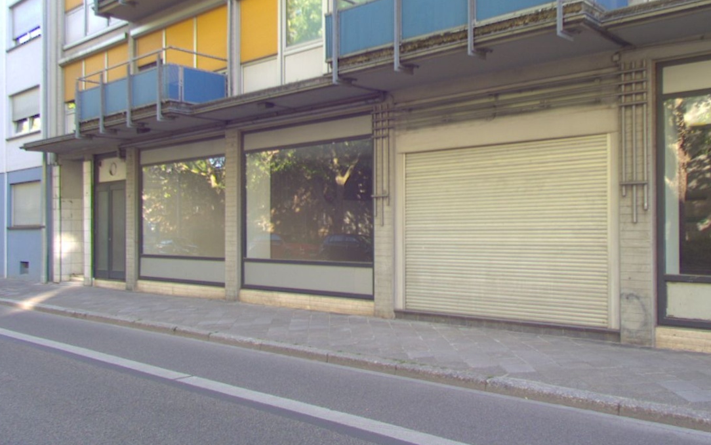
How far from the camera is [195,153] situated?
14266mm

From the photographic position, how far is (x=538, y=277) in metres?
8.84

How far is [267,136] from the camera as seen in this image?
1267 centimetres

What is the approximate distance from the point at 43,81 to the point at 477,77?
46.5 ft

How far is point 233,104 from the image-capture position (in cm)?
1157

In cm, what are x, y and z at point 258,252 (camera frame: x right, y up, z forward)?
(-198, -59, 1345)

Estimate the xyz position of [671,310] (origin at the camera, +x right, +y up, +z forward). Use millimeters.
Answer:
(3726, -1002, 7685)

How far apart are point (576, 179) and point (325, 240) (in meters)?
12.7

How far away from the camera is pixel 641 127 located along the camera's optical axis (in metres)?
7.84

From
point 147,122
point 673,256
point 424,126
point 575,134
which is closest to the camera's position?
point 673,256

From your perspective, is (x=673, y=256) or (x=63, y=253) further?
(x=63, y=253)

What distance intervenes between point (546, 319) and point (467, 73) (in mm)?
3504

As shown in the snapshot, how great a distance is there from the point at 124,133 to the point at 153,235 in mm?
2764

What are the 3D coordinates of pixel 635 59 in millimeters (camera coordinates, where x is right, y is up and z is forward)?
(3384, 1907, 7848)

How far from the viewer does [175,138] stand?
47.7 ft

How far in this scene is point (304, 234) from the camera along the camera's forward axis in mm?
19934

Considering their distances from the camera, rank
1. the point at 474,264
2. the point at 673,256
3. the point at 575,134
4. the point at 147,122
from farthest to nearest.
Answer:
the point at 147,122, the point at 474,264, the point at 575,134, the point at 673,256

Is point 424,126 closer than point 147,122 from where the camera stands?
Yes

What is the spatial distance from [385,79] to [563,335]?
4291mm

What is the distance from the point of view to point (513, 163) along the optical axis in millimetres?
9110

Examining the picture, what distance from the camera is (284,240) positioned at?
63.4 feet

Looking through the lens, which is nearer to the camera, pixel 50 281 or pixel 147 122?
pixel 147 122

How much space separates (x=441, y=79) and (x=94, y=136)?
901 centimetres
